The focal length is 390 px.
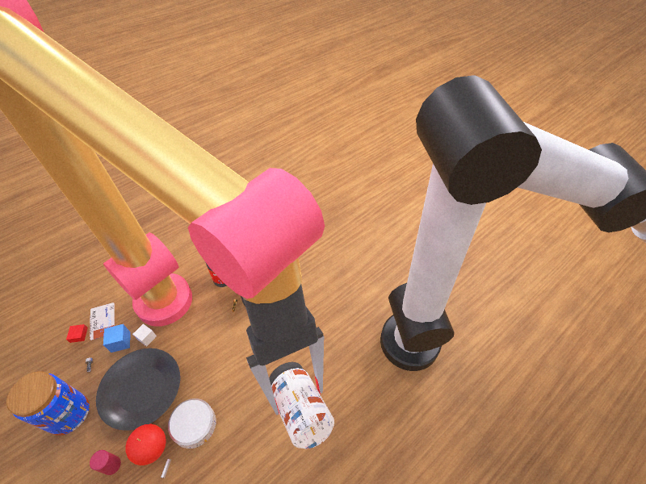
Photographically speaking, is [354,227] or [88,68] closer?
[88,68]

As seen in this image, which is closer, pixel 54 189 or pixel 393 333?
pixel 393 333

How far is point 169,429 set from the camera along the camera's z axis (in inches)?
29.13

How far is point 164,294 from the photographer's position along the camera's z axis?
87.4cm

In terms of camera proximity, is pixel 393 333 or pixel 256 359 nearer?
pixel 256 359

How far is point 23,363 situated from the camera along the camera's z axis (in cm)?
85.9

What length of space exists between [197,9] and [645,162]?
2.11 meters

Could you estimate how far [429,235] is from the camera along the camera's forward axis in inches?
21.58

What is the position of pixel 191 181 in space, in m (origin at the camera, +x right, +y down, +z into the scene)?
(-0.135, -0.063, 0.404)

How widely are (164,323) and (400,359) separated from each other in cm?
53.9

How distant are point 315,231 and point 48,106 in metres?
0.33

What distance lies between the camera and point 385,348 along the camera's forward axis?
0.84m

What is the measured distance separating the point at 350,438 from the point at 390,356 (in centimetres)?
18.1

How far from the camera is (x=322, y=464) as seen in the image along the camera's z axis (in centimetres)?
73.3

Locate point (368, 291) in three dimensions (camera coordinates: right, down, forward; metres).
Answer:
(0.113, 0.123, 0.968)

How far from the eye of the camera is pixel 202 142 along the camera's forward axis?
4.416 ft

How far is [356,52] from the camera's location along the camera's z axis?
1743 mm
